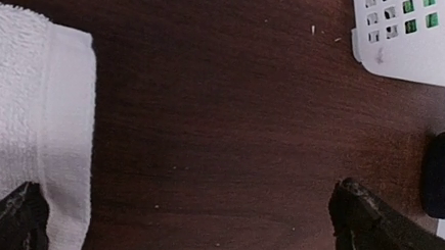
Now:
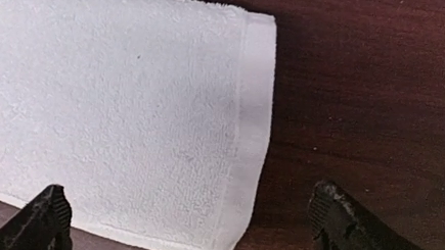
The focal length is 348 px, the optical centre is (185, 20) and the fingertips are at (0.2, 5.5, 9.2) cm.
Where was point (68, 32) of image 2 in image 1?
out of view
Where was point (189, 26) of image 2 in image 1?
out of view
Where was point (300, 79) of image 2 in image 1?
[137, 118]
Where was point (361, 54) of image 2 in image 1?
[215, 85]
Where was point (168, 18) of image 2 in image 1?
out of view
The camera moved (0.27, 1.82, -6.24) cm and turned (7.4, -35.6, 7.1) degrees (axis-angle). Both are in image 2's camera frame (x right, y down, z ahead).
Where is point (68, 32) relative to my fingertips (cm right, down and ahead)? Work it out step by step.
Match in image 1: out of view, so can't triangulate
Depth by eye ≈ 18.1 cm
Right of the camera ≈ -6.3 cm
Down from the camera ≈ 0.7 cm
Offset = (right, down, depth) - fingertips = (-6.3, 0.7, 18.1) - (0.2, 5.5, 9.2) = (-6.5, -4.8, 8.9) cm
Would closing now pinch that exact spot? no
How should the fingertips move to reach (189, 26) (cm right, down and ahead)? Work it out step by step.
Match in image 1: out of view, so can't triangulate
Depth by eye ≈ 17.1 cm
Right of the camera = (x - centre x) × depth / focal length = (189 - 185) × 17.1 / 348 = 0.2 cm
Down from the camera = (y - centre y) × depth / focal length = (26 - 20) × 17.1 / 348 = 0.3 cm
Offset = (right, down, depth) - fingertips = (0.2, 0.3, 17.1) - (0.2, 5.5, 9.2) = (0.0, -5.2, 7.9) cm
Would closing now pinch that exact spot? no
